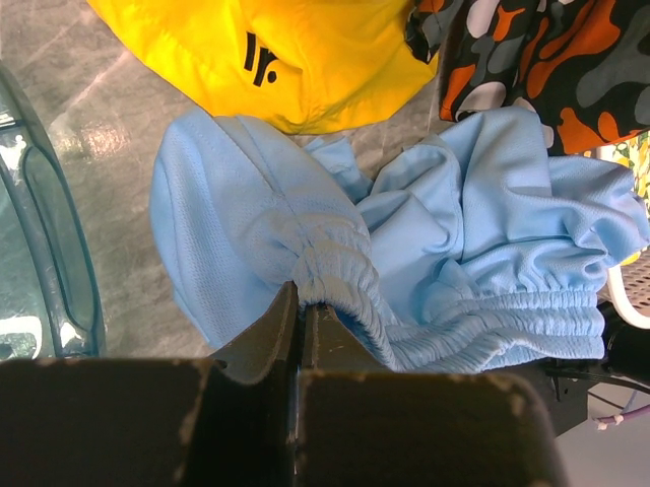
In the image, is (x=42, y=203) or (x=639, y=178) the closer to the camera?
(x=42, y=203)

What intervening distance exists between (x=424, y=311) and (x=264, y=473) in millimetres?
210

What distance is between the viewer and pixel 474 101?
0.327 meters

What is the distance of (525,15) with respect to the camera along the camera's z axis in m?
0.296

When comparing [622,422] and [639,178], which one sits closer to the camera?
[639,178]

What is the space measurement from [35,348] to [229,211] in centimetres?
16.5

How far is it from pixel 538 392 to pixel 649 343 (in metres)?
0.126

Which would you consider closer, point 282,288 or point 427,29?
point 282,288

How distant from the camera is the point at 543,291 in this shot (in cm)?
25.3

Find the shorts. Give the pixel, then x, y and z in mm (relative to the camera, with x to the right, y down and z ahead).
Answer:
(457, 233), at (92, -8, 273)

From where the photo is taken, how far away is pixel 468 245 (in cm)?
27.5

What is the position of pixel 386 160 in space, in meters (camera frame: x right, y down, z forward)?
(0.050, -0.068, 0.318)

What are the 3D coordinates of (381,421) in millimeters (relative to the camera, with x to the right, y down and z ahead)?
(4, 14, 31)

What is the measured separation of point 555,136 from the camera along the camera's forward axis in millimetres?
269

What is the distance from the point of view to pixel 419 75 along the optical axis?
0.293 meters

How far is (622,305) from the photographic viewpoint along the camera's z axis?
0.322 meters

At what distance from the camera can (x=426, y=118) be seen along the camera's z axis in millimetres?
326

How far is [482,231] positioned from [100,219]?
249 mm
